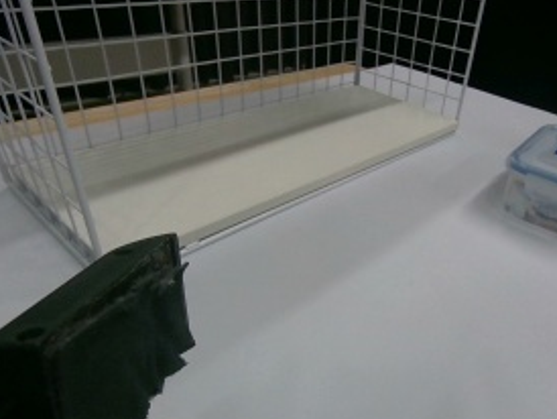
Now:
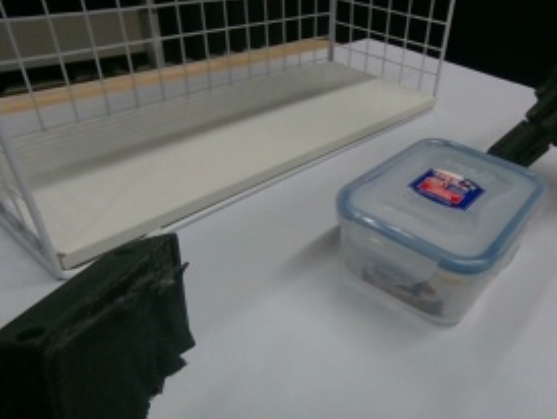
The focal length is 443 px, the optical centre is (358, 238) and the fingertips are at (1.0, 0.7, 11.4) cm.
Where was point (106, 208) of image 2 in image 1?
[149, 220]
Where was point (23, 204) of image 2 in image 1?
[78, 214]
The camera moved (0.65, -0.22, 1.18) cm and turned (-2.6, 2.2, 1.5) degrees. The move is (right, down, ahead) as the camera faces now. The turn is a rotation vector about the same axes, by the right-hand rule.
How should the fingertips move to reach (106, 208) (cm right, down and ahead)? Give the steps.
Match in image 1: (149, 220)
Lens distortion: small
With the camera's turn undone = (149, 220) rotated by (2.6, -2.2, -1.5) degrees = (127, 205)
Parallax in x = 127 − 106 = 21 px
Pixels from centre = 127 − 358 = -231 px
Depth = (focal length × move right − pixels from centre × move ahead) / parallax = (443 × 0.65 − (-231) × 1.18) / 21 = (287.95 − (-272.58)) / 21 = 560.53 / 21 = 26.7 cm
Right of the camera = (x − centre x) × depth / focal length = (106 − 358) × 26.7 / 443 = -15.2 cm
Down from the camera = (y − centre y) × depth / focal length = (208 − 238) × 26.7 / 443 = -1.8 cm
Offset = (right, down, depth) − fingertips = (-15.2, -1.8, 26.7) − (1.0, 0.7, 11.4) = (-16.2, -2.5, 15.3) cm
Would the fingertips close on that exact spot? no
